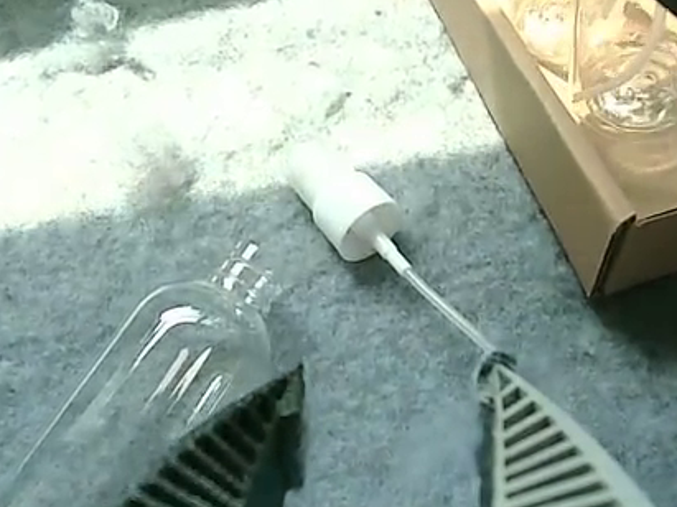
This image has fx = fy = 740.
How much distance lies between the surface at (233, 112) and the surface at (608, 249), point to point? About 14.0 centimetres
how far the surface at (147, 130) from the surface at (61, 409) About 10.3 centimetres
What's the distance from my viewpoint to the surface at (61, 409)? About 22.2 centimetres
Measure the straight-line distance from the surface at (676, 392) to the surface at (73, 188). About 20.2 centimetres
